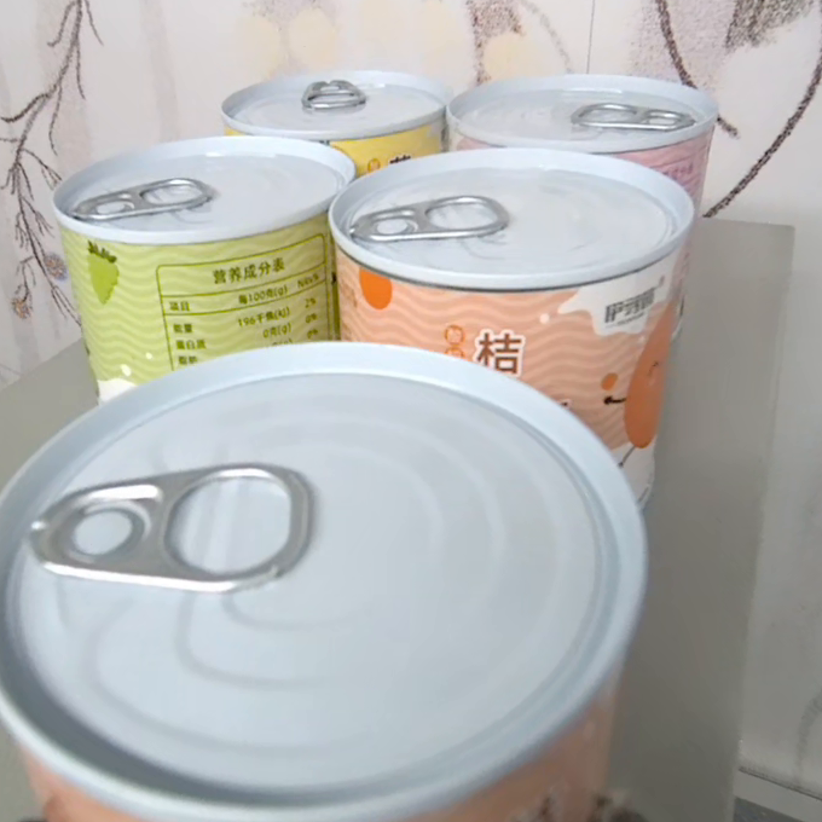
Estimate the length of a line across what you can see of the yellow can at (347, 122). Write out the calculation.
True size: about 6.8 cm
Edges: (225, 122), (445, 122)
Size in the image = 445 - 225 = 220 px
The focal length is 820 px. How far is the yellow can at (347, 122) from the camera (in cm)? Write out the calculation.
Depth = focal length * true size / size in the image = 820 * 6.8 / 220 = 25.3 cm
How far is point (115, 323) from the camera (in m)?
0.192
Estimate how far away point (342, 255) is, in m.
0.168
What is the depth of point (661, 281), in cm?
15.6
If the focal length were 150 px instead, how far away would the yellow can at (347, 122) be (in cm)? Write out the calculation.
Depth = focal length * true size / size in the image = 150 * 6.8 / 220 = 4.6 cm
